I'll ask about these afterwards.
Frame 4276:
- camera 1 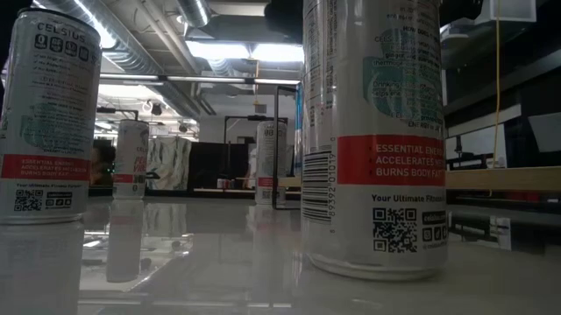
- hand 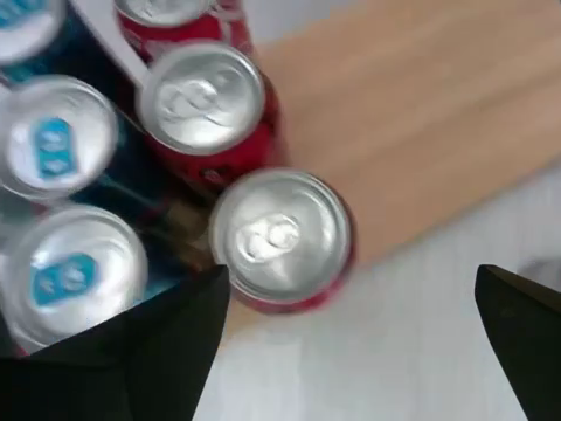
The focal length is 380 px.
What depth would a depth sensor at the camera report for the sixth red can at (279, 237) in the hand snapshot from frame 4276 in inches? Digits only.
5.9
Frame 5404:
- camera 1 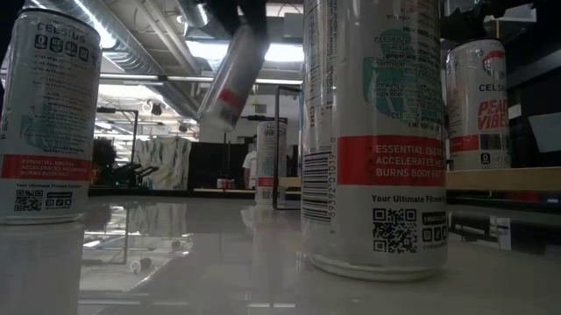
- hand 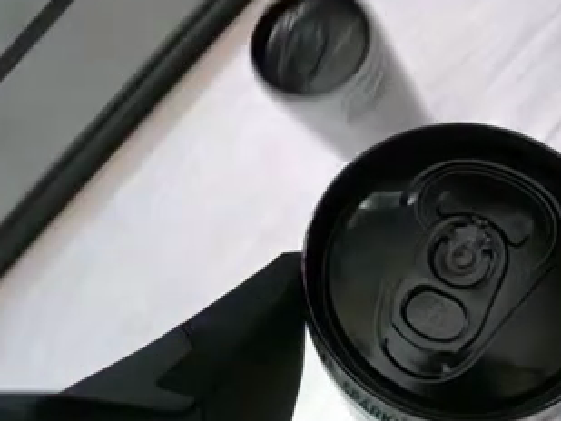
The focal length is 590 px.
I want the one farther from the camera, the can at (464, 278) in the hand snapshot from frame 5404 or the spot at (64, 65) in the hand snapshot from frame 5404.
spot at (64, 65) in the hand snapshot from frame 5404
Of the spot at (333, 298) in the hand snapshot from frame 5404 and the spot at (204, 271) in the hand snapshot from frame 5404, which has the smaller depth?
spot at (333, 298) in the hand snapshot from frame 5404
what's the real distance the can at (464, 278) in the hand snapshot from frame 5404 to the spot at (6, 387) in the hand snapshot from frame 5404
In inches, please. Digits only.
17.6
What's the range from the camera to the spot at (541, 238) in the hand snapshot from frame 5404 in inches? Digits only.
3.7
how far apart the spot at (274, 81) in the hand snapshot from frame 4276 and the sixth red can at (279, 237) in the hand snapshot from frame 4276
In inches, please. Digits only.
7.5
